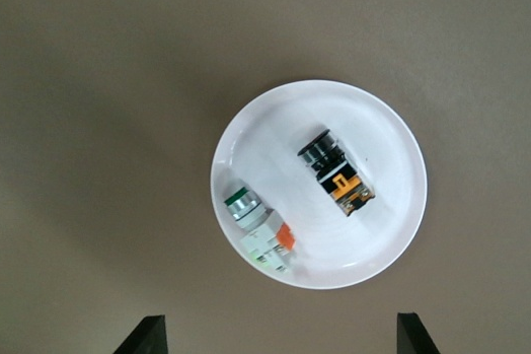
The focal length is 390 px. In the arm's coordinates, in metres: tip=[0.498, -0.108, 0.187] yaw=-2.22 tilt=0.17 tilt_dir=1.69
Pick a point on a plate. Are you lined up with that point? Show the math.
Plate: at (342, 252)
Going straight down, the gripper lands at: (320, 194)
Error right in the picture ≈ 0.020 m
Error up in the picture ≈ -0.055 m
Picture right, in the arm's axes = (cos(yaw), sin(yaw)) = (cos(-2.22), sin(-2.22)) = (-0.605, -0.797)
Picture up, in the arm's axes = (-sin(yaw), cos(yaw)) = (0.797, -0.605)
Move = error right × picture right + error up × picture up = 0.020 × (-0.605, -0.797) + (-0.055) × (0.797, -0.605) = (-0.056, 0.017) m
Target = tip + move = (0.498, -0.108) + (-0.056, 0.017) = (0.442, -0.091) m
Length of the move = √((-0.056)² + 0.017²) = 0.059 m
Lined up (within 0.02 m)? 0.059 ≥ 0.02, so no
